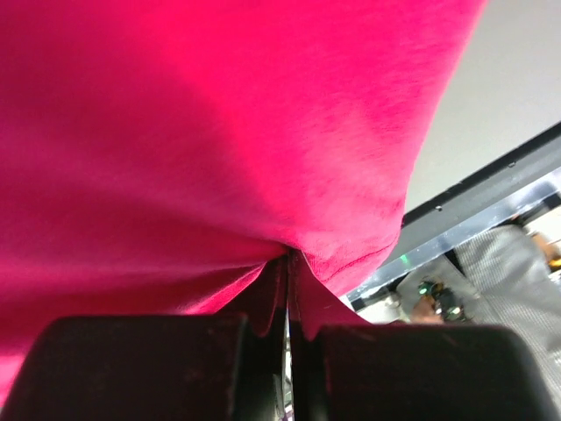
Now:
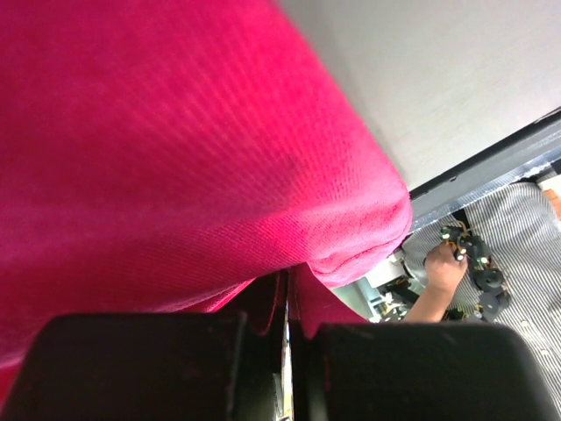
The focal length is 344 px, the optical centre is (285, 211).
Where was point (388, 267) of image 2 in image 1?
[384, 308]
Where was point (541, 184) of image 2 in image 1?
[528, 226]
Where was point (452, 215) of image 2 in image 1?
[445, 256]
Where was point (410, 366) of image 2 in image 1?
on the gripper
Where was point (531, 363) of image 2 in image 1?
on the gripper
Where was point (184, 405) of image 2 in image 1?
on the gripper
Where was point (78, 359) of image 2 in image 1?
on the gripper
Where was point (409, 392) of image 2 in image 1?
on the gripper
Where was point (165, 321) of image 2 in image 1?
on the gripper
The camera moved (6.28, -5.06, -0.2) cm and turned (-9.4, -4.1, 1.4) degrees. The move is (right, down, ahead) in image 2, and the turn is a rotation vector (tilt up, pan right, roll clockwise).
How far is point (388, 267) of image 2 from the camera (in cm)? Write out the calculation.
Same point in image 1: (384, 308)
Lens distortion: small
With the camera's turn undone = (384, 308) rotated by (9.4, 4.1, -1.4) degrees = (409, 248)
Parallax in x = 409 - 388 = 21 px
Pixels from centre = 409 - 285 = 124 px
Depth = (focal length * move right - pixels from centre * move ahead) / parallax = (344 * 6.28 - 124 * (-0.2)) / 21 = (2160.32 - (-24.8)) / 21 = 2185.12 / 21 = 104.1 cm
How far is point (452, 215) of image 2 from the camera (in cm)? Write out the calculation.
Same point in image 1: (445, 256)
Lens distortion: small
With the camera's turn undone = (445, 256) rotated by (9.4, 4.1, -1.4) degrees = (475, 196)
Parallax in x = 475 - 452 = 23 px
Pixels from centre = 475 - 285 = 190 px
Depth = (focal length * move right - pixels from centre * move ahead) / parallax = (344 * 6.28 - 190 * (-0.2)) / 23 = (2160.32 - (-38)) / 23 = 2198.32 / 23 = 95.6 cm
